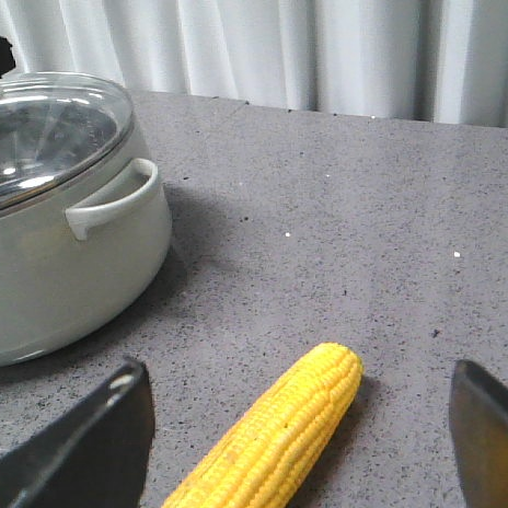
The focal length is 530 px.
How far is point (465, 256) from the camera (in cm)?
45.3
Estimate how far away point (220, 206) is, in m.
0.55
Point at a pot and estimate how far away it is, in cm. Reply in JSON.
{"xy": [60, 218], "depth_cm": 34.4}
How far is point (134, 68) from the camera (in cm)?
79.5
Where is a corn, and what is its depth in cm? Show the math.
Position in the image: (243, 484)
Edges: (237, 423), (301, 482)
Size in the image = √((301 − 237)² + (482 − 423)²) = 87 px
True size ≈ 4.7 cm
Distance from the camera = focal length × true size / size in the image = 530 × 4.7 / 87 = 28.6 cm
